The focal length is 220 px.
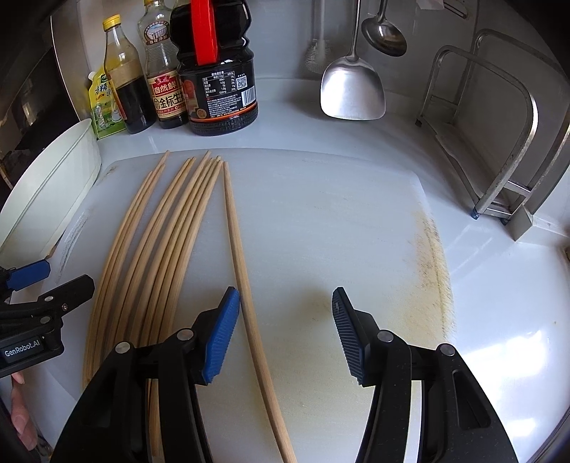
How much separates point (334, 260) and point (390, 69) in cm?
34.1

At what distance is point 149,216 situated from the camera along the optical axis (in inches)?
6.40

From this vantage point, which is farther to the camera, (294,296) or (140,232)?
(140,232)

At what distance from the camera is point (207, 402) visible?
0.307 feet

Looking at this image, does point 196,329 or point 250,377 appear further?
point 250,377

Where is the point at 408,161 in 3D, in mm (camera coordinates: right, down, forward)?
(151, -101, 227)

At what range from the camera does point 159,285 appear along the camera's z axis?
0.414 ft

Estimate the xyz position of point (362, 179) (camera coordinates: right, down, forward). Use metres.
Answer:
(0.069, -0.057, 0.184)

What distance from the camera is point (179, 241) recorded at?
0.14m

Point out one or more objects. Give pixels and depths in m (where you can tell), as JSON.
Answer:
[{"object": "white desk", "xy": [499, 320]}, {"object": "metal spatula", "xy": [352, 89], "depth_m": 0.230}, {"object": "largest", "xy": [217, 71], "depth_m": 0.180}, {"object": "metal rack", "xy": [522, 152]}, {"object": "ladle", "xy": [385, 34]}]

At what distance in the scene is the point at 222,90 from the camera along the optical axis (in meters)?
0.20

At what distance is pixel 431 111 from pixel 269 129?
0.28 metres

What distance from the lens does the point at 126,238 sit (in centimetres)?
14.7

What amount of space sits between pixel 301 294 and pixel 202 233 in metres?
0.08

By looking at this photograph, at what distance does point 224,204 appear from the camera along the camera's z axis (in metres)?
0.17

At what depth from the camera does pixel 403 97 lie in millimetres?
275

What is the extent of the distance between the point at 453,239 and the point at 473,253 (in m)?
0.03
